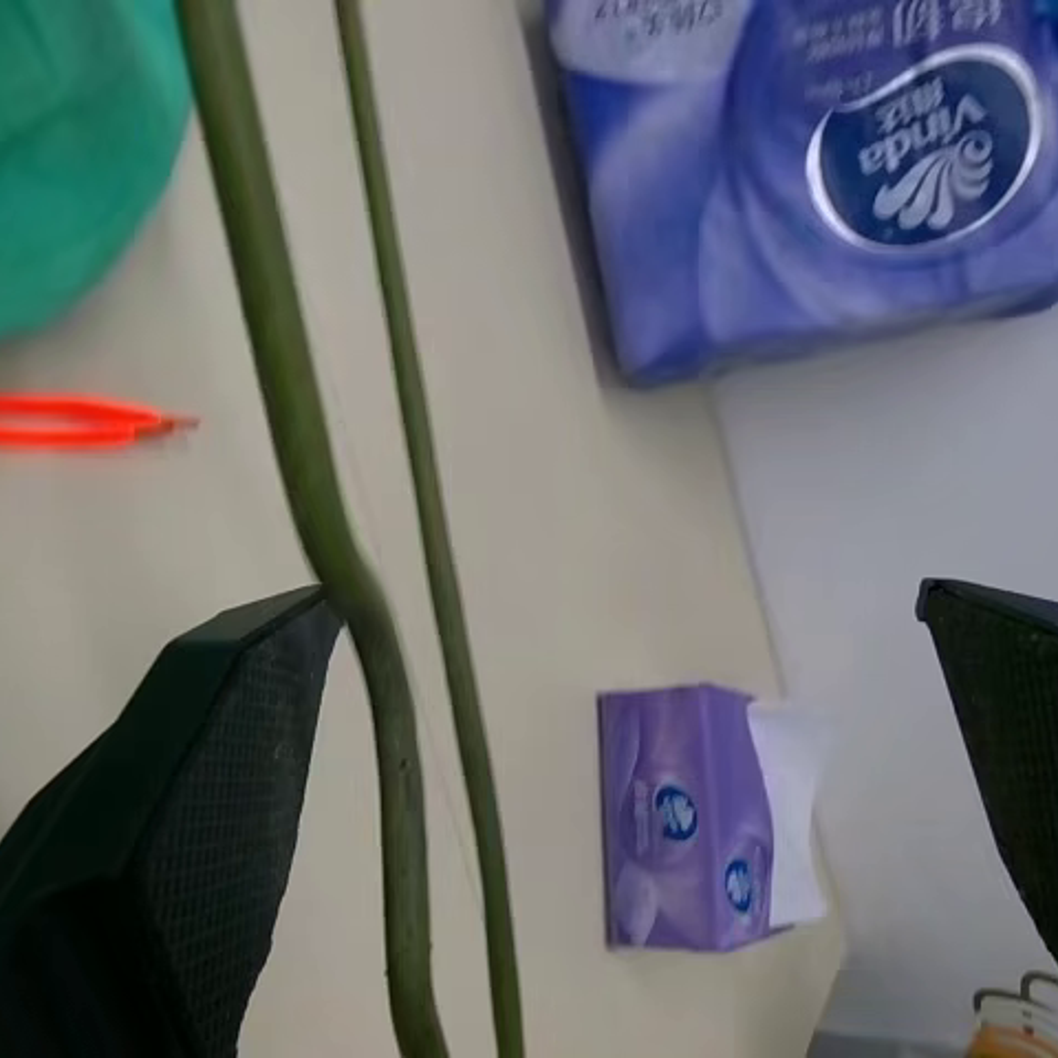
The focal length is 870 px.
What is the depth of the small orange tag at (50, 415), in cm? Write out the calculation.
Real span ~ 1.4 cm
Edges: (50, 393), (50, 448)
Span in pixels = 448 - 393 = 55 px
Distance = focal length * real span / span in pixels = 870 * 1.4 / 55 = 22.1 cm
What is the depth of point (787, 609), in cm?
64.1
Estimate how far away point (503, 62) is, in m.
0.465
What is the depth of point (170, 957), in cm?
6.1
